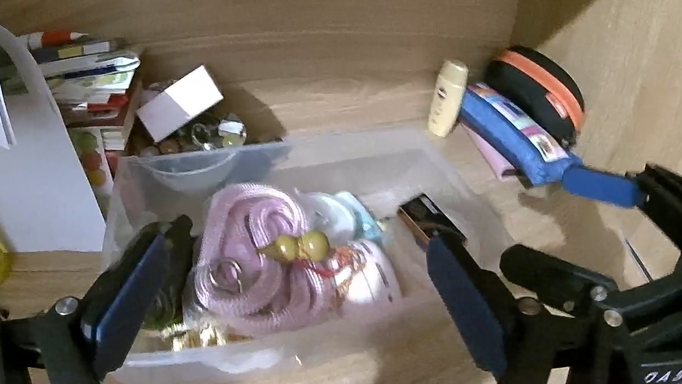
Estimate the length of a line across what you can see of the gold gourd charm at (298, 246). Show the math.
Actual span ≈ 3.8 cm
Opposite edges: (263, 247), (329, 246)
Span in the image = √((329 − 263)² + (247 − 246)²) = 66 px
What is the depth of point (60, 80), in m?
0.202
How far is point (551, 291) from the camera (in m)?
0.090
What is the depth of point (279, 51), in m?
0.345
